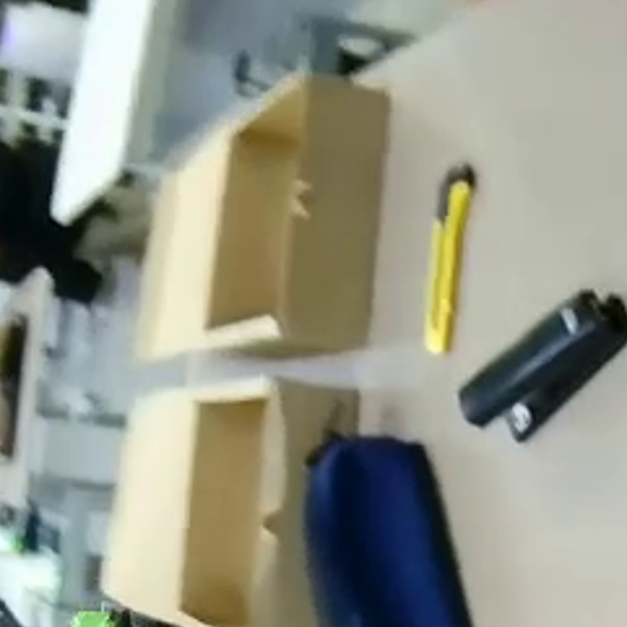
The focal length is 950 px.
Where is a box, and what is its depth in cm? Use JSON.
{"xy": [225, 243], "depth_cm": 96.7}
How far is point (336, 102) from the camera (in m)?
0.819
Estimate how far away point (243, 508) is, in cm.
96.2
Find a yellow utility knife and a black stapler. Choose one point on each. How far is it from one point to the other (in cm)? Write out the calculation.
Yellow utility knife: pixel (461, 180), depth ≈ 71.7 cm
Black stapler: pixel (532, 381), depth ≈ 57.3 cm
Gap across the image ≈ 15.5 cm
Depth gap = 71.7 - 57.3 = 14.4 cm
Total distance = √(gap across the image² + depth gap²) = √(15.5² + 14.4²) = 21.2 cm
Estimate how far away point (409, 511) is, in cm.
68.1
